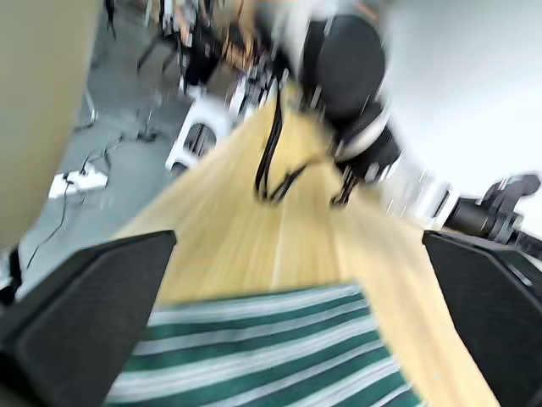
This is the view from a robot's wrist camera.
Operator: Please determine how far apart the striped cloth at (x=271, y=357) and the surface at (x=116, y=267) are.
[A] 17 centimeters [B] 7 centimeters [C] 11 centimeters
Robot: A
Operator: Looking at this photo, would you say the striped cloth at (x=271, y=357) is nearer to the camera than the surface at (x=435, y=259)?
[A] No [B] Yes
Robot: A
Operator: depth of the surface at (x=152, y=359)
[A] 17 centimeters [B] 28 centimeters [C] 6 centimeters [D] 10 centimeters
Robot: A
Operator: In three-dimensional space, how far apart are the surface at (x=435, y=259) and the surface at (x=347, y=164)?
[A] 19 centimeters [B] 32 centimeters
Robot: A
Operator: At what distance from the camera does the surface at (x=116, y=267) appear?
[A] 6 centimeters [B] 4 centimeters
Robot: A
